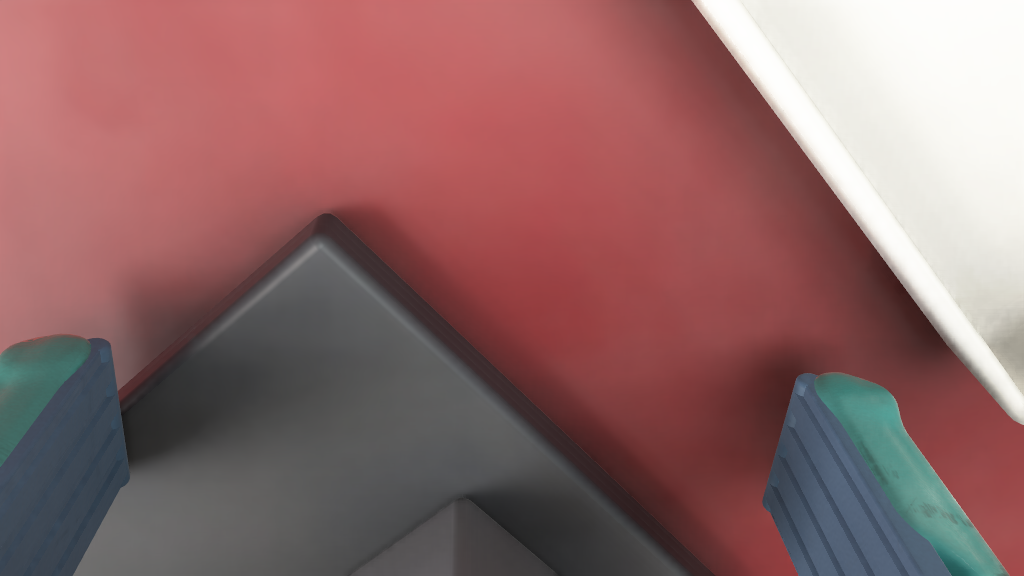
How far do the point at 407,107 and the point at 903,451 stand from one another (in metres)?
0.079

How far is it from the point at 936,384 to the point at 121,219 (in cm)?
12.8

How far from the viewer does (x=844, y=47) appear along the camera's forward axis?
0.387 ft

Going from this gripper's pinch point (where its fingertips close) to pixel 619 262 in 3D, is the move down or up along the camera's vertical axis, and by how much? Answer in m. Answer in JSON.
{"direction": "up", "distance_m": 0.023}

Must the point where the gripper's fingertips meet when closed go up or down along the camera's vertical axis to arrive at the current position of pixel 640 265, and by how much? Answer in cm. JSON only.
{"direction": "up", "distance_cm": 2.3}

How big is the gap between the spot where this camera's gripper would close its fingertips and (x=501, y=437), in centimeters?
0.7

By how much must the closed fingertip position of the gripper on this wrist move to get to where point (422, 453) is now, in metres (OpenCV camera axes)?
(-0.006, 0.005, 0.003)

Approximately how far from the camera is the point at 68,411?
113mm

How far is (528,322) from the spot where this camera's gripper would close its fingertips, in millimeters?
18

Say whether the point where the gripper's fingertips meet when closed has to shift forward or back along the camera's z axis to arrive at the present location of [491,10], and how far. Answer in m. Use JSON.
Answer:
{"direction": "back", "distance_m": 0.018}

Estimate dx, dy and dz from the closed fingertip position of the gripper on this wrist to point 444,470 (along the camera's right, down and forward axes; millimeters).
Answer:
(-2, 8, 5)

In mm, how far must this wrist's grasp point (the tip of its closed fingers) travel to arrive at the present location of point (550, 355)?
18

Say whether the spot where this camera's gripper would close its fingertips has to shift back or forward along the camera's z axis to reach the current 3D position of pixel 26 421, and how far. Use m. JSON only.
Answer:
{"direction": "back", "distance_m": 0.028}

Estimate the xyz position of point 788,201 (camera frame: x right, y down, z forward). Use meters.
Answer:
(0.040, -0.012, 0.131)

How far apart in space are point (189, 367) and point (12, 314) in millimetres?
30

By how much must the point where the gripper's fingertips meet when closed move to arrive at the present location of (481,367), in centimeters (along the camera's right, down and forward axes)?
(0.3, -0.8, 0.1)

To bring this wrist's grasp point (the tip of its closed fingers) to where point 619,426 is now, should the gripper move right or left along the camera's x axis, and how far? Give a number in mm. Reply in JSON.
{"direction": "right", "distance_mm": 26}

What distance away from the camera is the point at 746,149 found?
0.127 metres

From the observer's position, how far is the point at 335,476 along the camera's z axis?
13.9cm

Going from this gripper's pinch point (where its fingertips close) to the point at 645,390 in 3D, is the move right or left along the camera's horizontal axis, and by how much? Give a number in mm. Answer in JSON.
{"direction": "right", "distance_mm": 29}
